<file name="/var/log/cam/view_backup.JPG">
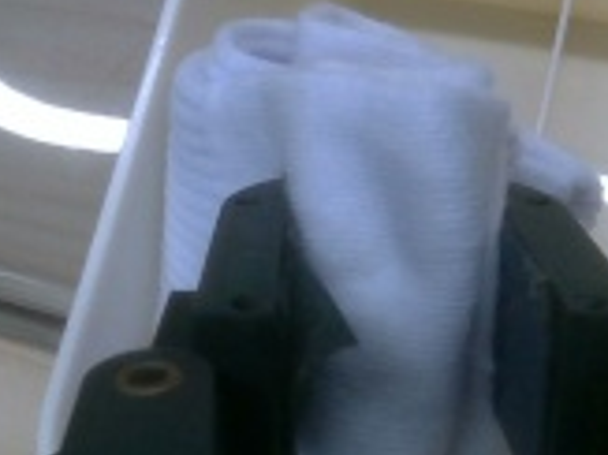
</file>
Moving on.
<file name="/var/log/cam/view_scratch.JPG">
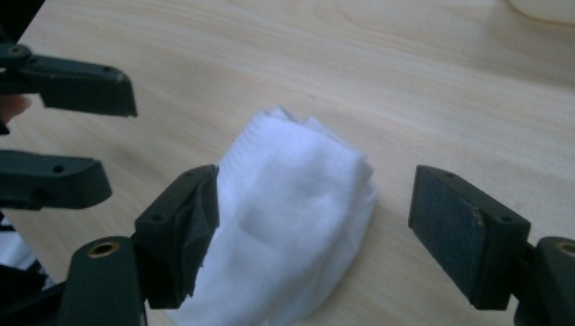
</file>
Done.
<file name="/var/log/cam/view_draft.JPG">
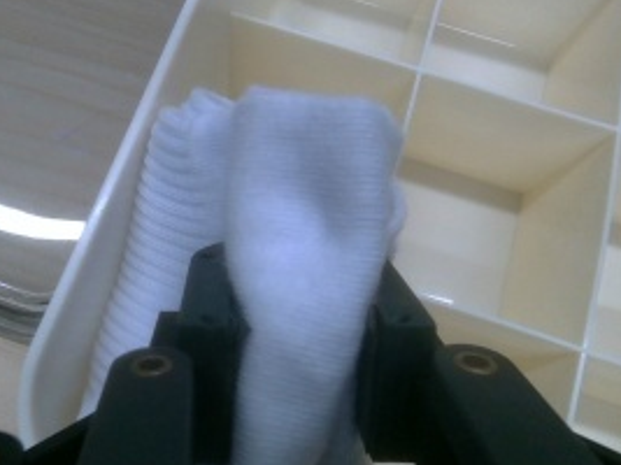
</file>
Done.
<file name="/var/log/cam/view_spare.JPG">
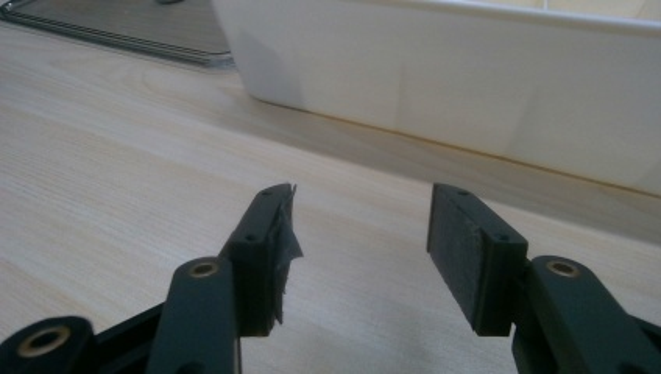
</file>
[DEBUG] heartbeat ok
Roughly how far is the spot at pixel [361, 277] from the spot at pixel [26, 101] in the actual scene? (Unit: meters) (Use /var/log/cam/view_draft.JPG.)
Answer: 0.160 meters
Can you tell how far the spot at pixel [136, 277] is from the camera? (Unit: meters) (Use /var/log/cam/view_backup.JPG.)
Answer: 0.125 meters
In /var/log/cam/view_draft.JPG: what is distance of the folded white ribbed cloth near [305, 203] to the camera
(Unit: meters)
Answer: 0.090 meters
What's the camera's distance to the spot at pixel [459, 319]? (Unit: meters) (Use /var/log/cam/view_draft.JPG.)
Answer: 0.138 meters
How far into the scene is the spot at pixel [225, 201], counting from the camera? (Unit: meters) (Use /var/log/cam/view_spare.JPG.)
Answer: 0.172 meters
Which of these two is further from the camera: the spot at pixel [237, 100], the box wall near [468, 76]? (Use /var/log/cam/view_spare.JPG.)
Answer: the spot at pixel [237, 100]
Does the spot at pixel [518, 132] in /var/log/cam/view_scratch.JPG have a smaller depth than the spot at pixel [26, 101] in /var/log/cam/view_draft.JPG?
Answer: yes
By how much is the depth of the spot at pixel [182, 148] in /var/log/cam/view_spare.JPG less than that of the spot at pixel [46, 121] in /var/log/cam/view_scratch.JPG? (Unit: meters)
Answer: 0.068 meters
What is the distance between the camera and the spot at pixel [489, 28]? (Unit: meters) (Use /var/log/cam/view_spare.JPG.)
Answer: 0.128 meters
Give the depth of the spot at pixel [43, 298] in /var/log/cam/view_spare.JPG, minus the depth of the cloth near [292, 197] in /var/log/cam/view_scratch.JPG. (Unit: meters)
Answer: 0.036 meters
